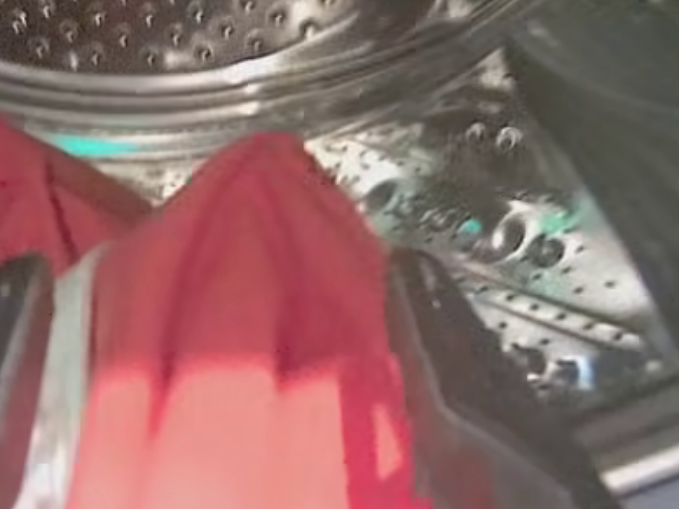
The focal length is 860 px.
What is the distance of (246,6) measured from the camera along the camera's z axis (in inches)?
16.12

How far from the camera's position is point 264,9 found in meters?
0.41

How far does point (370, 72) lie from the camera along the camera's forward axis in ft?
1.38

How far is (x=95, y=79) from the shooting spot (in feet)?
1.34

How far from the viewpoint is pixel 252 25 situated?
1.361 feet

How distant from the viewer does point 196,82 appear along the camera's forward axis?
0.43m
